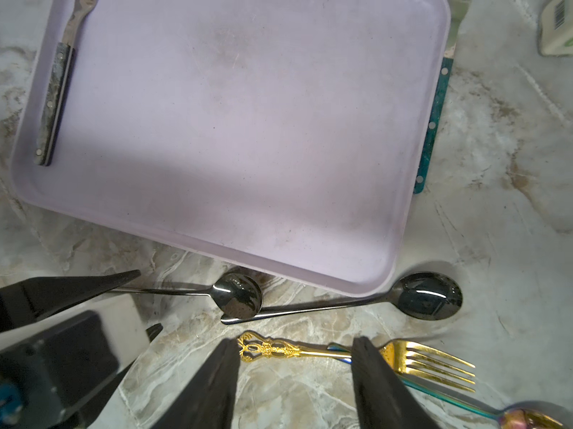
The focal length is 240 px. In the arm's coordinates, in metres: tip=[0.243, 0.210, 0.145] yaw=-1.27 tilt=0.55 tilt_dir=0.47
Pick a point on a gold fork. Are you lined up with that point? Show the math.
Gold fork: pixel (407, 355)
Going straight down, the gripper lands at: (311, 284)
Offset right in the picture ≈ 0.086 m
Offset up in the picture ≈ -0.057 m
Picture right, in the arm's axes = (cos(yaw), sin(yaw)) = (cos(-1.27), sin(-1.27)) = (0.296, -0.955)
Picture up, in the arm's axes = (-sin(yaw), cos(yaw)) = (0.955, 0.296)
Move = offset right × picture right + offset up × picture up = 0.086 × (0.296, -0.955) + (-0.057) × (0.955, 0.296) = (-0.029, -0.099) m
Goal = tip + move = (0.243, 0.210) + (-0.029, -0.099) = (0.214, 0.111) m
Length of the move = √((-0.029)² + (-0.099)²) = 0.103 m
Lined up (within 0.02 m)? 0.103 ≥ 0.02, so no
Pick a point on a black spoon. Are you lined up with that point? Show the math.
Black spoon: pixel (426, 294)
Going straight down, the gripper lands at: (311, 284)
Offset right in the picture ≈ 0.097 m
Offset up in the picture ≈ -0.003 m
Picture right, in the arm's axes = (cos(yaw), sin(yaw)) = (cos(-1.27), sin(-1.27)) = (0.296, -0.955)
Picture up, in the arm's axes = (-sin(yaw), cos(yaw)) = (0.955, 0.296)
Move = offset right × picture right + offset up × picture up = 0.097 × (0.296, -0.955) + (-0.003) × (0.955, 0.296) = (0.026, -0.094) m
Goal = tip + move = (0.243, 0.210) + (0.026, -0.094) = (0.269, 0.116) m
Length of the move = √(0.026² + (-0.094)²) = 0.098 m
Lined up (within 0.02 m)? 0.098 ≥ 0.02, so no
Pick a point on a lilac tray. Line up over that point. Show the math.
Lilac tray: pixel (245, 118)
Going straight down, the gripper lands at: (311, 284)
Offset right in the picture ≈ -0.064 m
Offset up in the picture ≈ 0.147 m
Picture right, in the arm's axes = (cos(yaw), sin(yaw)) = (cos(-1.27), sin(-1.27)) = (0.296, -0.955)
Picture up, in the arm's axes = (-sin(yaw), cos(yaw)) = (0.955, 0.296)
Move = offset right × picture right + offset up × picture up = -0.064 × (0.296, -0.955) + 0.147 × (0.955, 0.296) = (0.121, 0.105) m
Goal = tip + move = (0.243, 0.210) + (0.121, 0.105) = (0.364, 0.315) m
Length of the move = √(0.121² + 0.105²) = 0.160 m
Lined up already (within 0.02 m)? 0.160 ≥ 0.02, so no
